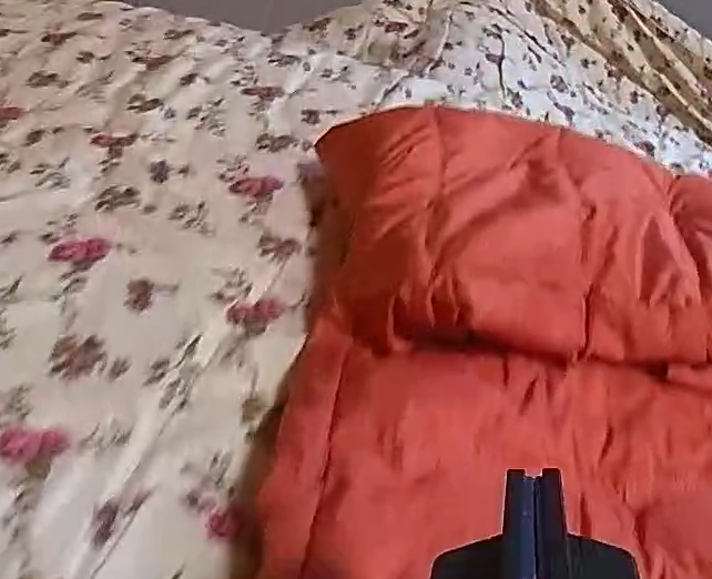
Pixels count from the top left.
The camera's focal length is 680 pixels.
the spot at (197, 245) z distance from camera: 34 cm.
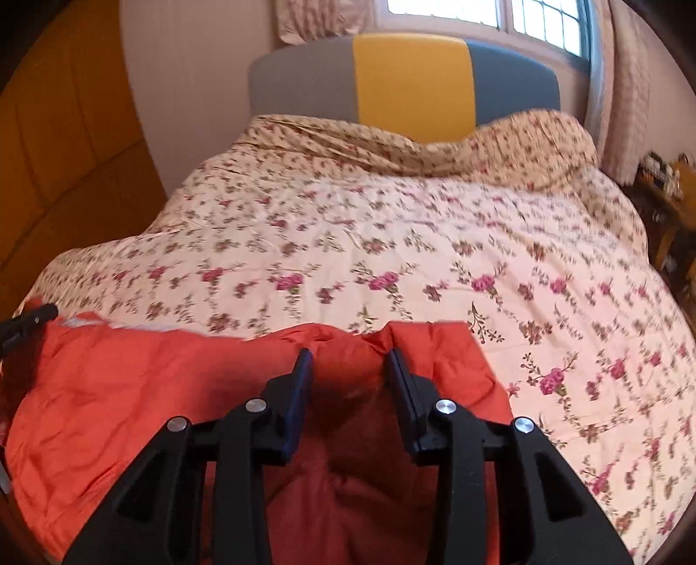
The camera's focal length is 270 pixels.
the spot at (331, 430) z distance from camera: 12 cm.
